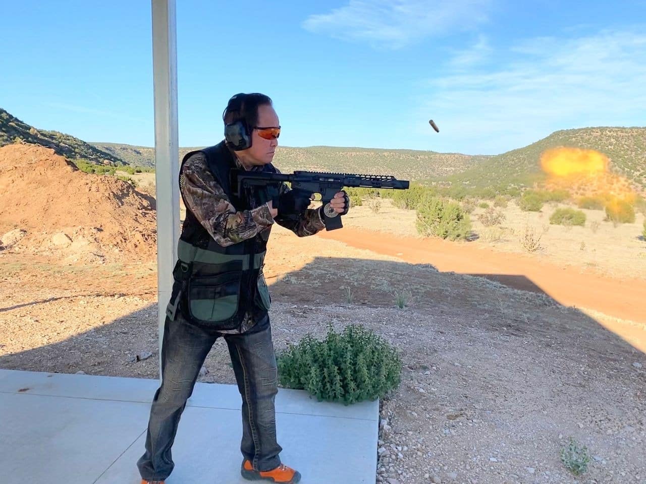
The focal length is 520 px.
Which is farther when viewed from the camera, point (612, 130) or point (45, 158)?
point (612, 130)

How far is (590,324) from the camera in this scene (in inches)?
286

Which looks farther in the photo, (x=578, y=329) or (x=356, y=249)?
(x=356, y=249)

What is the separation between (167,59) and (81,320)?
4.33 m

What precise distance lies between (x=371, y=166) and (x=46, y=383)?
164 feet

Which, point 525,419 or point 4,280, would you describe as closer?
point 525,419

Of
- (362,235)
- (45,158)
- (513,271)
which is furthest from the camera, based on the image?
(362,235)

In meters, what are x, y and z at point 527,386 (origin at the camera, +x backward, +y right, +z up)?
(-4.46, 1.77, -1.25)

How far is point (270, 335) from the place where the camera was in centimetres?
244

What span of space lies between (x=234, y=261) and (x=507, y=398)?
296 cm

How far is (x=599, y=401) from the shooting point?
4332 millimetres

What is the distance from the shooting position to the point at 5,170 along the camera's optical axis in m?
14.6

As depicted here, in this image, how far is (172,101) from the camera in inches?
121

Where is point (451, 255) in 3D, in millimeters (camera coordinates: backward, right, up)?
(-14320, 3561, -371)

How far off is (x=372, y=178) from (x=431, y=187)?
1180 inches

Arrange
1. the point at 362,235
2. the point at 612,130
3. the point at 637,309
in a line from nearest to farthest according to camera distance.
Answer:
the point at 637,309 < the point at 362,235 < the point at 612,130

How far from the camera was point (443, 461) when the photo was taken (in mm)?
3205

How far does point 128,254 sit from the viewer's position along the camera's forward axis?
1217 cm

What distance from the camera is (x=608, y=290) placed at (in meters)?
10.6

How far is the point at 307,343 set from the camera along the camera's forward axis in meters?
4.14

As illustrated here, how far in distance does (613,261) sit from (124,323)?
12.8 meters

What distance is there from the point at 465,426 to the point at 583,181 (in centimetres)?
2496

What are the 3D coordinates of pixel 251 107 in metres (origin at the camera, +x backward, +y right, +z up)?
(-2.17, -0.30, 0.57)
